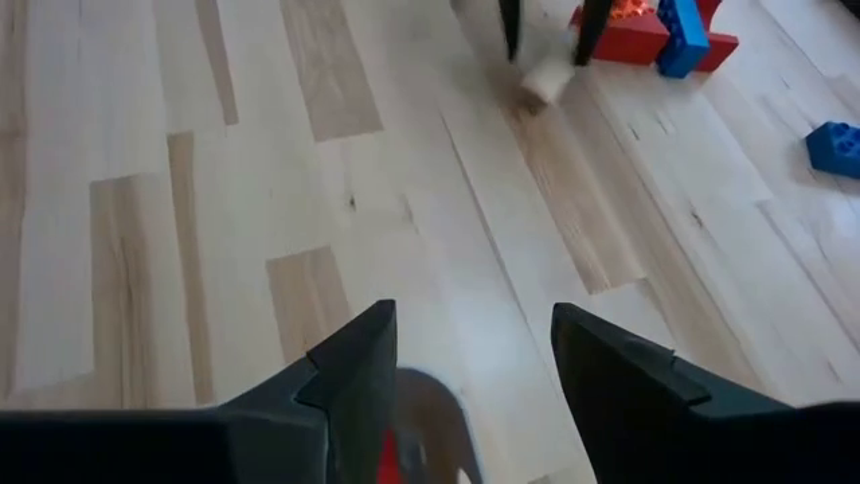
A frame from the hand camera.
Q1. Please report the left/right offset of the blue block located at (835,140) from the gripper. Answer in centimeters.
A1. 28.5 cm right

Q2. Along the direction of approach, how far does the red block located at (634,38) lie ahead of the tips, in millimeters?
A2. Approximately 275 mm

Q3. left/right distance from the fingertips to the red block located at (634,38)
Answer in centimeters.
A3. 14.1 cm right

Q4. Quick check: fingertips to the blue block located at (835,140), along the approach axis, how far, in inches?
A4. Approximately 9.2 in

